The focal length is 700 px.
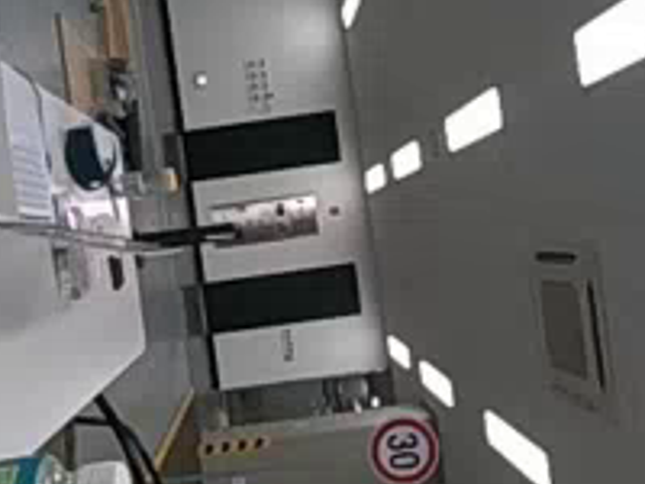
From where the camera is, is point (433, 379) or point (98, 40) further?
point (433, 379)

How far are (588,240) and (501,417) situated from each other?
220.5 centimetres

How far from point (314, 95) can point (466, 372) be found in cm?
438.8

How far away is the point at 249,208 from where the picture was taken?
9.13 meters

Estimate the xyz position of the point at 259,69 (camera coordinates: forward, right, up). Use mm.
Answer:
(9032, -832, 2230)

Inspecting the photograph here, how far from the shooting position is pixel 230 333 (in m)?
9.31

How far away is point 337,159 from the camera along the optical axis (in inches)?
360.31

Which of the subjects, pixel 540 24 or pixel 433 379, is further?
pixel 433 379

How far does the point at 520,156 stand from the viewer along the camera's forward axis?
4.50 meters

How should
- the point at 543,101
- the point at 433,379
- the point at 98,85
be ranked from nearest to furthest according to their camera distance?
the point at 543,101 < the point at 98,85 < the point at 433,379

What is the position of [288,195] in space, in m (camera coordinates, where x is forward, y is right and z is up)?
(9.149, -0.465, 0.609)

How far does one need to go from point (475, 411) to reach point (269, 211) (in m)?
4.08

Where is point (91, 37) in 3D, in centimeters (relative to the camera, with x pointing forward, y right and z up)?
(493.0, -167.1, 148.3)

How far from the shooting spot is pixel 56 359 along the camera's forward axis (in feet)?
3.75

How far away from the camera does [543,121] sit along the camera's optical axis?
4121 mm

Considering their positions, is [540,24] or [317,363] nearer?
[540,24]

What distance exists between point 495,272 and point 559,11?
2.06 meters

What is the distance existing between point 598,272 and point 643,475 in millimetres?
997

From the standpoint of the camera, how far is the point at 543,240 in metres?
4.31

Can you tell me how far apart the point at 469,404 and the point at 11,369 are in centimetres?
576.7

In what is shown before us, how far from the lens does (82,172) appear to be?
137.7 centimetres

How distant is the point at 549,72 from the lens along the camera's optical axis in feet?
12.99

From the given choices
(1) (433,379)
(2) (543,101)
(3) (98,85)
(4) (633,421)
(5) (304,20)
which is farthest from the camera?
(5) (304,20)
